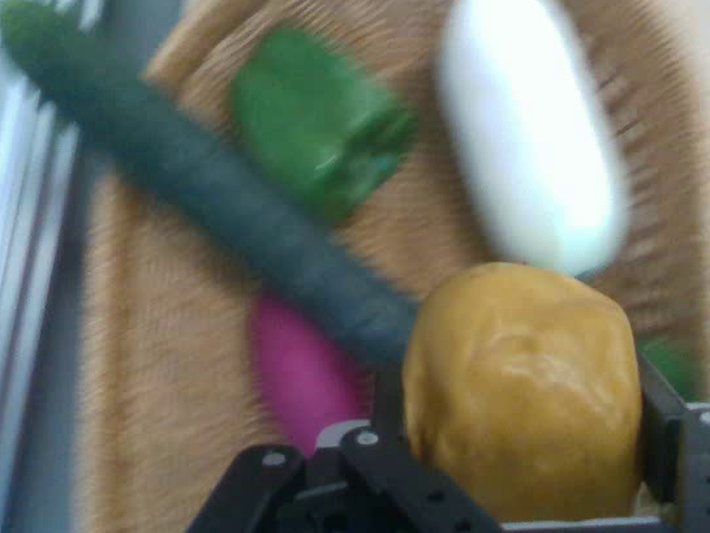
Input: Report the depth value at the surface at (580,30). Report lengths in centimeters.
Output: 35.8
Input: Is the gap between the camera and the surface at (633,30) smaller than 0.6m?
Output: Yes
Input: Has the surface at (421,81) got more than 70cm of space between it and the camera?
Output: No
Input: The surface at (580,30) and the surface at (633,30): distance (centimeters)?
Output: 2.9
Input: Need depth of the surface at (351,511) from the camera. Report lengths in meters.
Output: 0.132
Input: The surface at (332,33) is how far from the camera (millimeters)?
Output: 397
